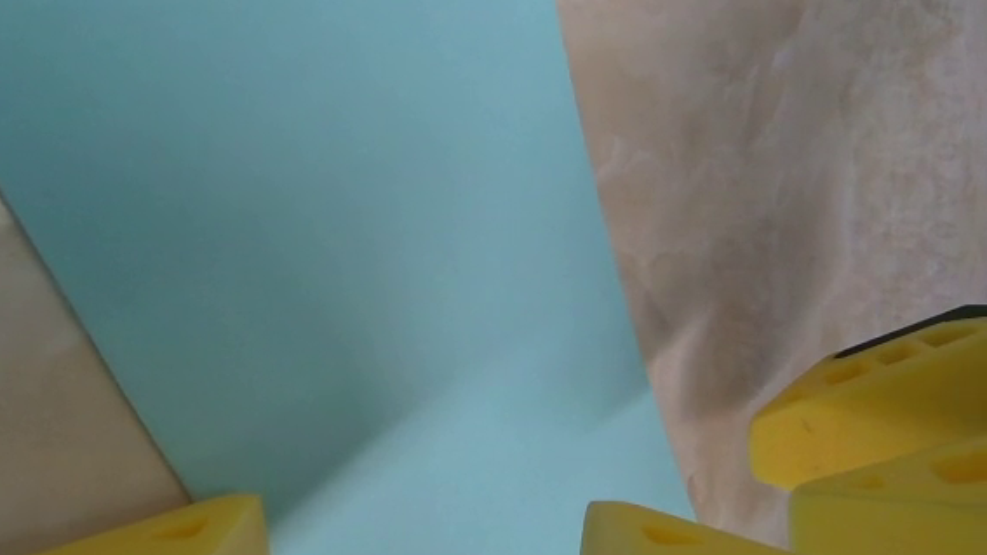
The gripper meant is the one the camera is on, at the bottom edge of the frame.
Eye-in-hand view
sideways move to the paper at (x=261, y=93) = left 22 mm
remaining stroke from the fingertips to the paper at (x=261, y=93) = 24 mm
